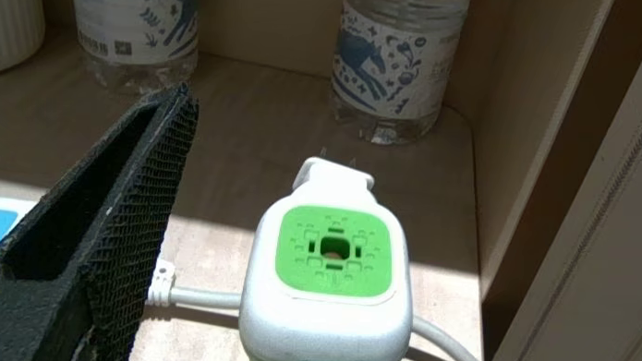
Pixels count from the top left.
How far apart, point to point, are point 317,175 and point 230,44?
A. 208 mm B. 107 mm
A.
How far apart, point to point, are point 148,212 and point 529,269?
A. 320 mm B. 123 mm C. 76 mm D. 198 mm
D.
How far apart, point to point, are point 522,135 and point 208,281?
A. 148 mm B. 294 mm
A.
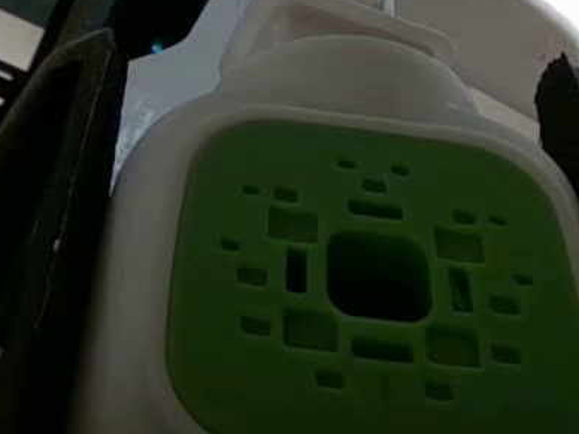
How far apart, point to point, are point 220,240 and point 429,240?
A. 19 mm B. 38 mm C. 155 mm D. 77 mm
A.
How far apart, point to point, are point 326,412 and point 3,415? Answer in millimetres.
25 mm.
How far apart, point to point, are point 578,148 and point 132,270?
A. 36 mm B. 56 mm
B.
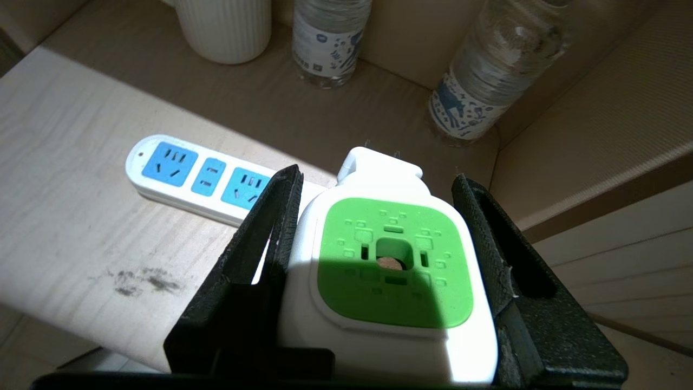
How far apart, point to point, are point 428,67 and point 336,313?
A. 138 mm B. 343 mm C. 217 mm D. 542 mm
B.
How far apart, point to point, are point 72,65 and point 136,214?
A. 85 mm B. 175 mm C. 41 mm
B.
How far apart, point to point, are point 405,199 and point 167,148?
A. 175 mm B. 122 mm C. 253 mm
C.
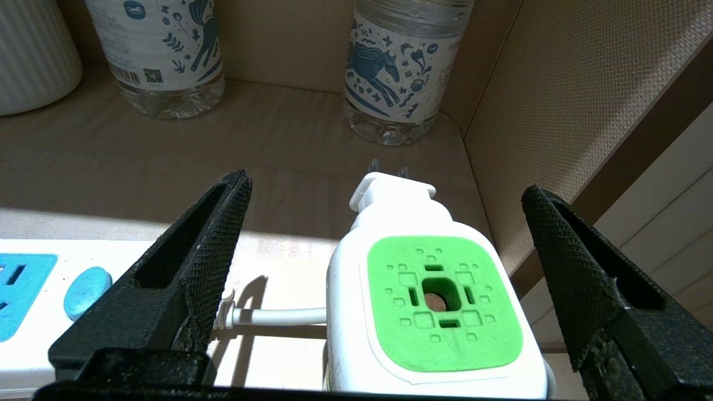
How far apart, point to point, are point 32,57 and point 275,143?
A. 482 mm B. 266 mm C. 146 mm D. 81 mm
C.
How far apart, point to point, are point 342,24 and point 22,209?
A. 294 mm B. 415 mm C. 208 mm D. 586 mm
C.
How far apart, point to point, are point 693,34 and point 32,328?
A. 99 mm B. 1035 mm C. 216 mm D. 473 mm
C.
